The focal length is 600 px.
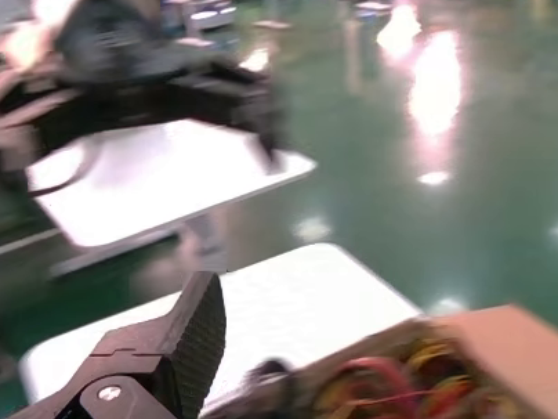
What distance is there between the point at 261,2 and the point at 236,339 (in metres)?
5.893

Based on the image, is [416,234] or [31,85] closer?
[31,85]

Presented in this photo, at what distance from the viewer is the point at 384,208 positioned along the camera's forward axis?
2.552m

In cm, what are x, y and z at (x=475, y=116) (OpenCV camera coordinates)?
(113.9, -53.8, 339.9)

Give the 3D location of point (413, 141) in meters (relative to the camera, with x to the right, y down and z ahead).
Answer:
(0.715, -0.357, 3.146)

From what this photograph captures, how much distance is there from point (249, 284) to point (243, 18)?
216.77 inches

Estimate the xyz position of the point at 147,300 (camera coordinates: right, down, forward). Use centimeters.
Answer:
(-43.4, 31.1, 210.9)

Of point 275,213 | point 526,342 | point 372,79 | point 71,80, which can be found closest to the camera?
point 71,80

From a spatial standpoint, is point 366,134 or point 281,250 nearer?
point 281,250

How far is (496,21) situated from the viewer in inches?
212.93

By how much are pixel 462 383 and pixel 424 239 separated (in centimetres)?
186.2

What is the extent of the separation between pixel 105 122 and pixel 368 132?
3048 millimetres

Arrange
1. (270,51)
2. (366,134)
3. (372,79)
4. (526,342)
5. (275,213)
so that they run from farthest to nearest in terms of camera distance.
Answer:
1. (270,51)
2. (372,79)
3. (366,134)
4. (275,213)
5. (526,342)

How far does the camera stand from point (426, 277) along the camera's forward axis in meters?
2.084

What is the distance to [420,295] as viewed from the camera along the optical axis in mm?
1990

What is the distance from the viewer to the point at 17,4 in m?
0.569

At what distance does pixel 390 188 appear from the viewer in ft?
8.868

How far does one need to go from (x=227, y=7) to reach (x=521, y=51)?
287.2 cm

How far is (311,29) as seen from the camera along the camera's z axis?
5544 mm

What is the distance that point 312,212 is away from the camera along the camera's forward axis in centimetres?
258.2

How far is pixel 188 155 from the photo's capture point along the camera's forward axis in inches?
65.20

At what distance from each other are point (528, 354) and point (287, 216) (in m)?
2.065

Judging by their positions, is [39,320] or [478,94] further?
[478,94]
